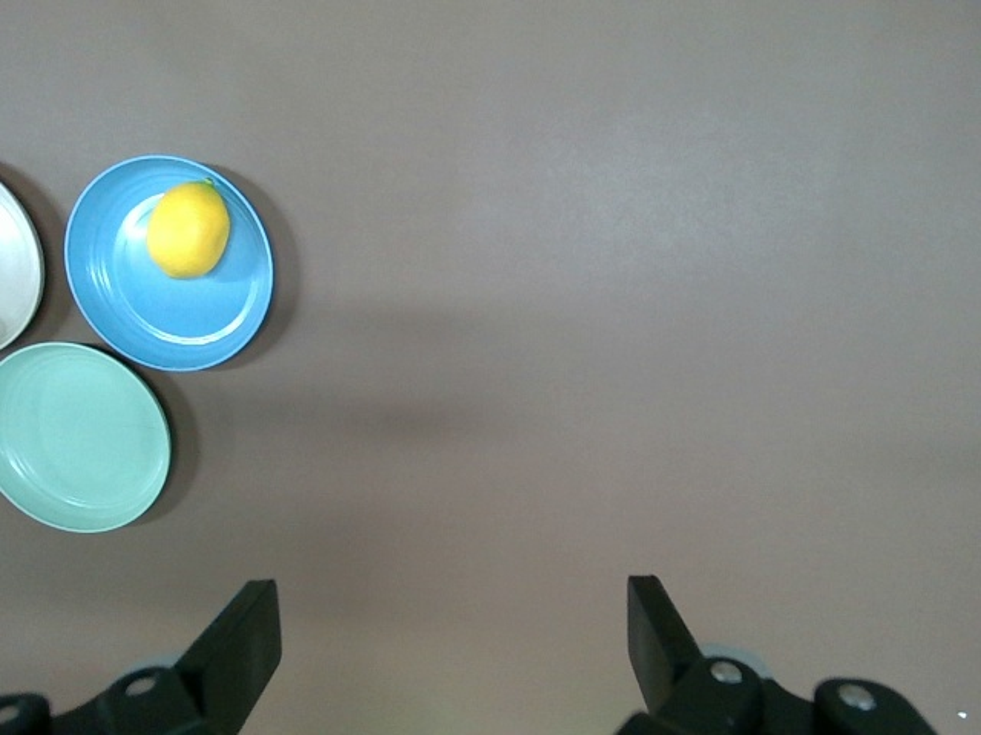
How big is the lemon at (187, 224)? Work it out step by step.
Actual size ≈ 8.2 cm
Edge pixels: (187, 182), (187, 277)
Apparent size = 277 - 182 = 95 px
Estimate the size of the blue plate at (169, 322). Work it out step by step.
Actual size ≈ 20.1 cm
Edge pixels: (168, 156), (168, 369)
Apparent size = 369 - 156 = 213 px
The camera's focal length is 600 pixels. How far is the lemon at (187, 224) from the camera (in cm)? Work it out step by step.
Distance = focal length × actual size / apparent size = 600 × 8.2 / 95 = 51.8 cm
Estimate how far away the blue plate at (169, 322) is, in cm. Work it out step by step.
Distance = focal length × actual size / apparent size = 600 × 20.1 / 213 = 56.6 cm
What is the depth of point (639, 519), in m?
0.598
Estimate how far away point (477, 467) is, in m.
0.598
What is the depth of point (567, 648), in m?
0.630
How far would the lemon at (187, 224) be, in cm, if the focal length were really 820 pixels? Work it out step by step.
Distance = focal length × actual size / apparent size = 820 × 8.2 / 95 = 70.8 cm
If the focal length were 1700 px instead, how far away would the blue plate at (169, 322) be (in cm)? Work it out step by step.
Distance = focal length × actual size / apparent size = 1700 × 20.1 / 213 = 160.4 cm
